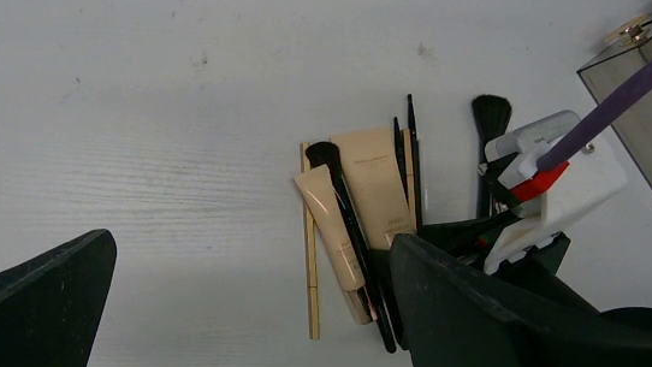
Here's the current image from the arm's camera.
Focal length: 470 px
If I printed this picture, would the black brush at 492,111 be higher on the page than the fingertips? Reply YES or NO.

YES

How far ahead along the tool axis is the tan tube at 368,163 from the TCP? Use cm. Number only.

17

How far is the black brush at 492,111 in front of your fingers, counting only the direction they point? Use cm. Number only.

23

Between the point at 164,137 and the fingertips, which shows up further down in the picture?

the fingertips

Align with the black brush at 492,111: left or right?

right

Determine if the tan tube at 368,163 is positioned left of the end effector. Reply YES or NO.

NO

